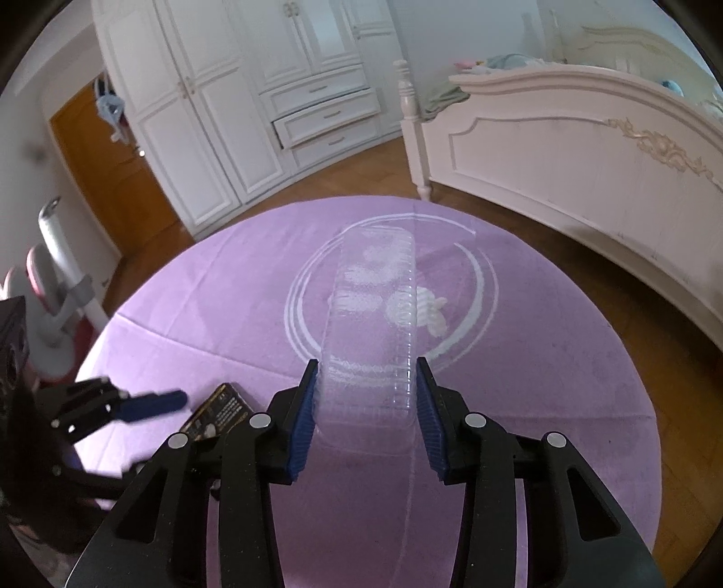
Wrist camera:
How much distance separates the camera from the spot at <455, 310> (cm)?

16.2 cm

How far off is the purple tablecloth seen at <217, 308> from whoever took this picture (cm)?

23.2 cm

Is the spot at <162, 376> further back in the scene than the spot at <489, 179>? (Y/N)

N

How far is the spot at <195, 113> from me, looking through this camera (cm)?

126.0 cm

